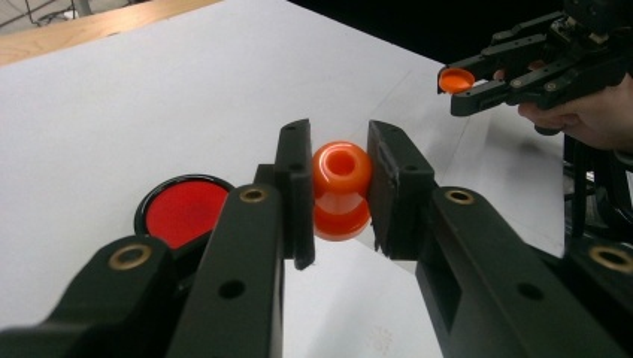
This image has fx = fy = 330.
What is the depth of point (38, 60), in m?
0.308
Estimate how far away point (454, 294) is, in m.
0.071
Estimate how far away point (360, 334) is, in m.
0.187
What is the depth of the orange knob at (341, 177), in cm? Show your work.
True span ≈ 3.3 cm
Edge pixels: (341, 140), (341, 239)
Apparent span = 239 - 140 = 99 px
Depth = focal length * true span / apparent span = 330 * 3.3 / 99 = 11.0 cm
